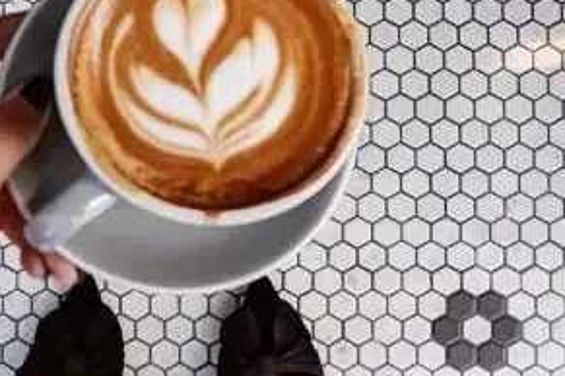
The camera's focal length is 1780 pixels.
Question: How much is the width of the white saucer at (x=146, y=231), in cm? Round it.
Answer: The white saucer at (x=146, y=231) measures 12 cm across.

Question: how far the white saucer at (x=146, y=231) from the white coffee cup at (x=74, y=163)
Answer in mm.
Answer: Measured in 3D, the distance from the white saucer at (x=146, y=231) to the white coffee cup at (x=74, y=163) is 53 mm.

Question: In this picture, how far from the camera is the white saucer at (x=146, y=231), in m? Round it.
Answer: The camera is separated from the white saucer at (x=146, y=231) by 0.66 m.

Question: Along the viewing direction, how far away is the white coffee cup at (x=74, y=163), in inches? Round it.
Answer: Looking through the camera, the white coffee cup at (x=74, y=163) is about 24 in away.

